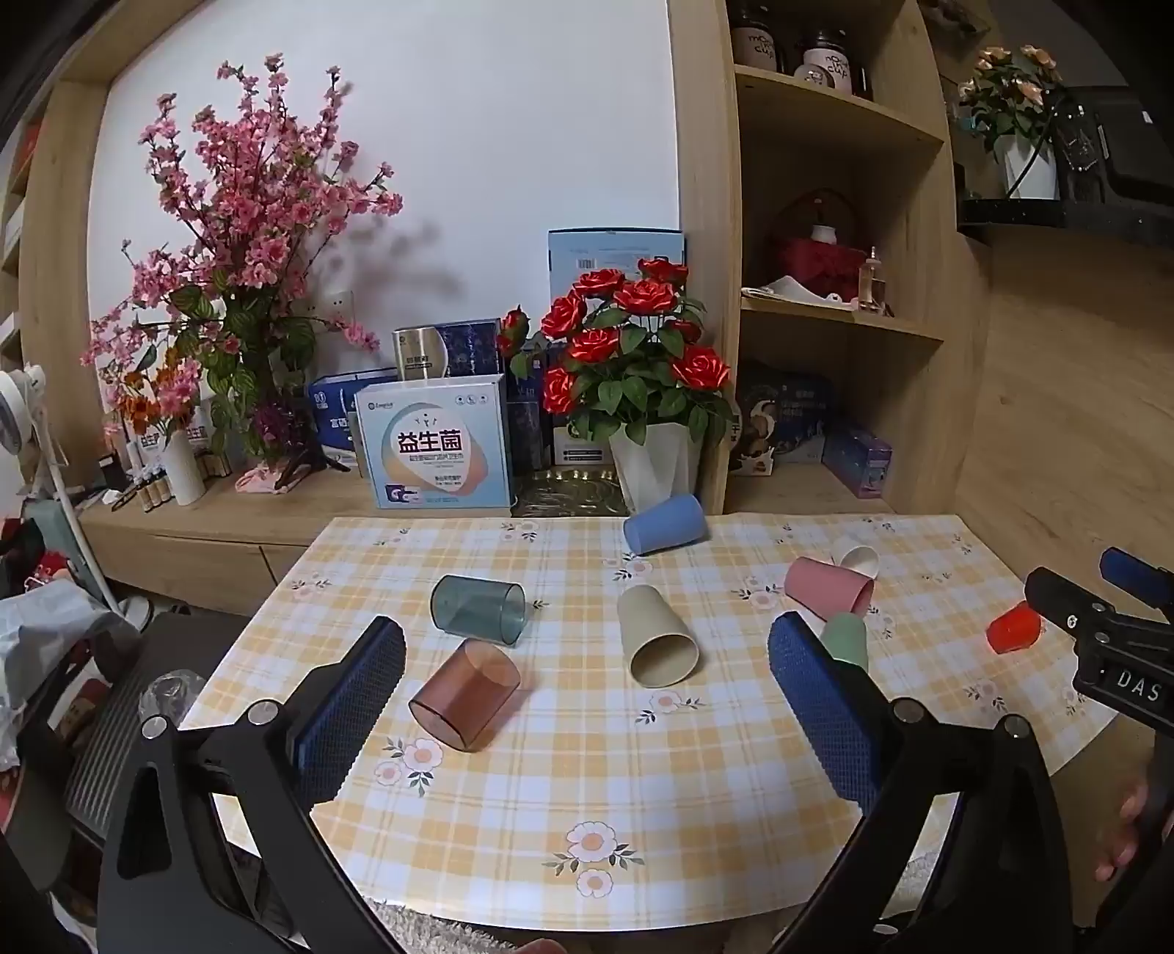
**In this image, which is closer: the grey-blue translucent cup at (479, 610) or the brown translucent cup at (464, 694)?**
The brown translucent cup.

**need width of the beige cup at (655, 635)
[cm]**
6.9 centimetres.

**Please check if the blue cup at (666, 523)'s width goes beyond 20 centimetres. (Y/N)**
N.

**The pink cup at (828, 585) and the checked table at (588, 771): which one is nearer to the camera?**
The checked table.

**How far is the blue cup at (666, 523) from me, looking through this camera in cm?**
62.9 centimetres.

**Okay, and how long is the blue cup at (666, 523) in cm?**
12.0 centimetres.

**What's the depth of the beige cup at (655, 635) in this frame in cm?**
40.3 centimetres.

